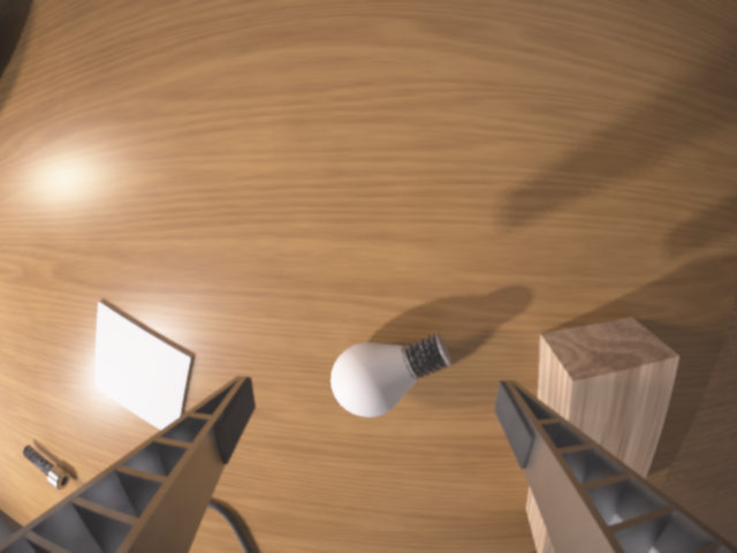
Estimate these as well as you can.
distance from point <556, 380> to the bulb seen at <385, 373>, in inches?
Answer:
3.0in
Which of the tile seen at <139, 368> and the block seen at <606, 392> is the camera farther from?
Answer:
the tile
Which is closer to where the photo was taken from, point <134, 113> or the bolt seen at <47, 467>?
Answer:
point <134, 113>
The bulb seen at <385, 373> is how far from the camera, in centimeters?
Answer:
15.3cm
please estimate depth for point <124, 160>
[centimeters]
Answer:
16.9cm
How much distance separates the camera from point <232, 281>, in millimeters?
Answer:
181mm
